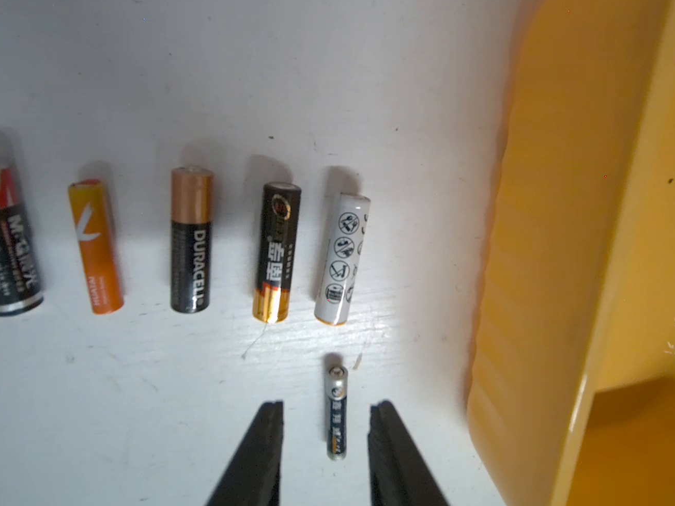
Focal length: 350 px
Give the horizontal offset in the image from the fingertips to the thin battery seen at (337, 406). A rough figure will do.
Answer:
3 mm right.
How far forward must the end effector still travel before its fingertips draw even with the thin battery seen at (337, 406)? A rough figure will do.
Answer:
About 39 mm.
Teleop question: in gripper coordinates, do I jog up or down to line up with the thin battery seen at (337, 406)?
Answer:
Down.
